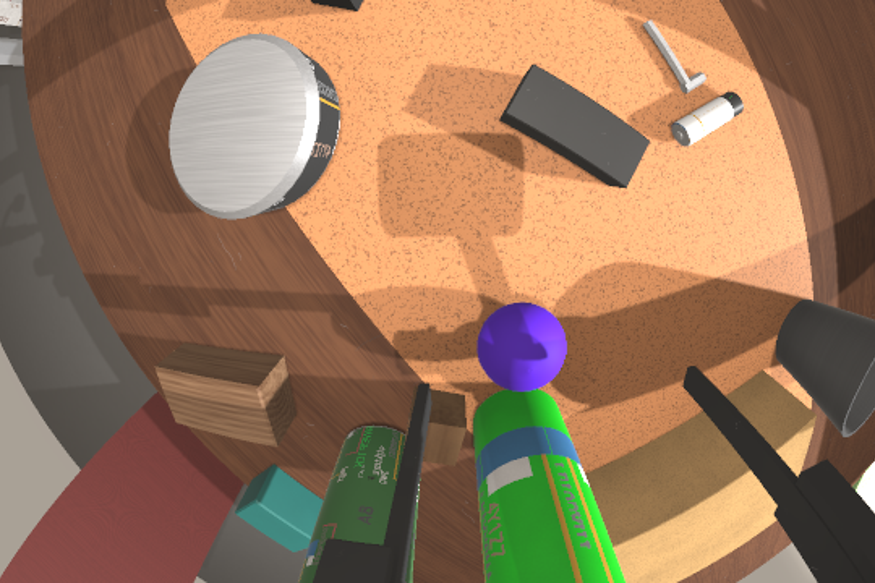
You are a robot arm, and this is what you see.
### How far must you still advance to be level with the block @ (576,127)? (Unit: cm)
4.3 cm.

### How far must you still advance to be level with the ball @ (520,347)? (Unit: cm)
2.3 cm.

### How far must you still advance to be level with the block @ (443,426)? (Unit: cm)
3.2 cm.

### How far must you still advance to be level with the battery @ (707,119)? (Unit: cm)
5.3 cm.

